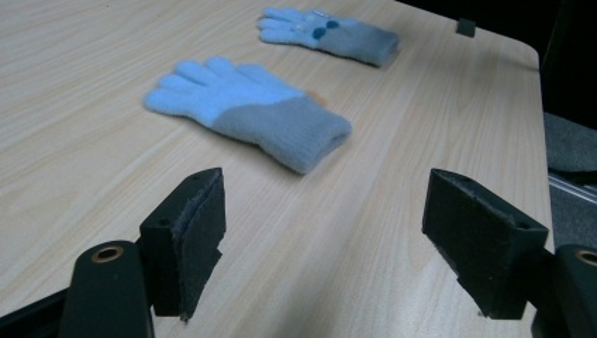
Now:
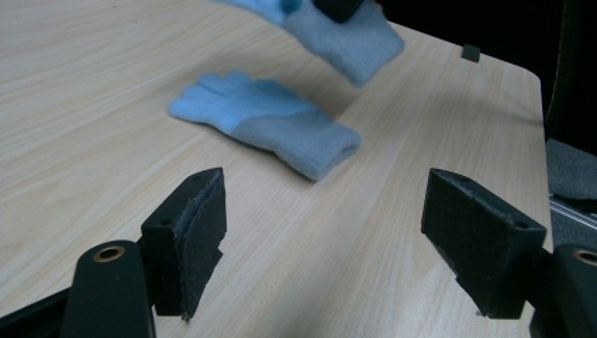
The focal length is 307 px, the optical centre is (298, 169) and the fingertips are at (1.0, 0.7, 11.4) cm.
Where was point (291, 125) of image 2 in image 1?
[276, 115]
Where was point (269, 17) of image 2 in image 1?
out of view
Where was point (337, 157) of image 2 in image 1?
[326, 147]
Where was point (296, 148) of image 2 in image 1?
[282, 140]
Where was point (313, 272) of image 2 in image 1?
[303, 273]
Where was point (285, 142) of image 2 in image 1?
[269, 134]
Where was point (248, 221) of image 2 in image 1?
[234, 220]
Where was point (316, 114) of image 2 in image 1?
[302, 101]
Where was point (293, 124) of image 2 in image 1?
[278, 114]
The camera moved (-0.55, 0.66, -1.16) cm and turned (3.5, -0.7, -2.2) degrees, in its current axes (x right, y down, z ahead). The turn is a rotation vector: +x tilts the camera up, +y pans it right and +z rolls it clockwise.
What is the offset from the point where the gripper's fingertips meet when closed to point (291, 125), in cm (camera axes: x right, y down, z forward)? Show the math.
In image 1: (276, 115)
Lens distortion: small
Without the rotation = (276, 115) rotated by (-3.5, 0.7, 2.2) degrees = (282, 133)
Parallax in x = 282 - 291 = -9 px, too small to triangulate
Depth ≈ 20.3 cm
Right of the camera = (x - centre x) · depth / focal length = (291 - 298) · 20.3 / 307 = -0.5 cm
Down from the camera = (y - centre y) · depth / focal length = (125 - 169) · 20.3 / 307 = -2.9 cm
From the fingertips = (right, down, depth) - fingertips = (-0.5, -2.9, 20.3) - (1.0, 0.7, 11.4) = (-1.5, -3.6, 8.9) cm
Is that point where the fingertips would close? no
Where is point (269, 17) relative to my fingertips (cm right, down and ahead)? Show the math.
In image 1: out of view, so can't triangulate
Depth ≈ 17.8 cm
Right of the camera = (x - centre x) · depth / focal length = (269 - 298) · 17.8 / 307 = -1.7 cm
Down from the camera = (y - centre y) · depth / focal length = (17 - 169) · 17.8 / 307 = -8.8 cm
From the fingertips = (right, down, depth) - fingertips = (-1.7, -8.8, 17.8) - (1.0, 0.7, 11.4) = (-2.7, -9.5, 6.4) cm
Is that point where the fingertips would close? no
